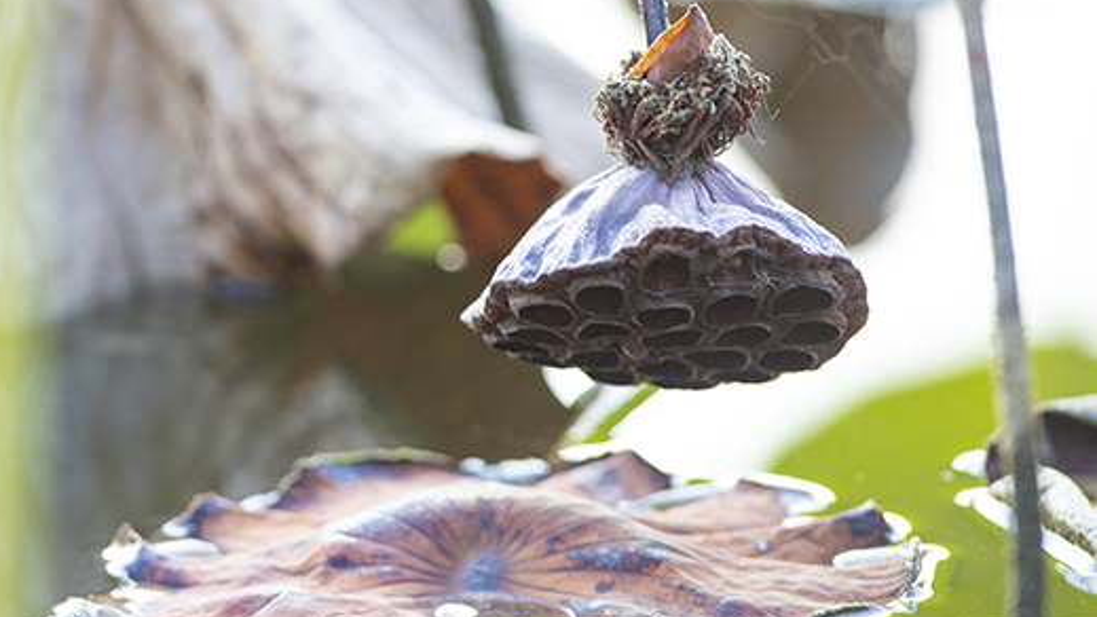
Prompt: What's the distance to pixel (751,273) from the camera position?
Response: 25.0 inches

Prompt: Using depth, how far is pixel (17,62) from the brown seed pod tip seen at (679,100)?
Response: 18.0 inches

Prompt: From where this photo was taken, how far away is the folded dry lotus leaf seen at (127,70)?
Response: 42.8 inches

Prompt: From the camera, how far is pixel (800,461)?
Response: 34.2 inches

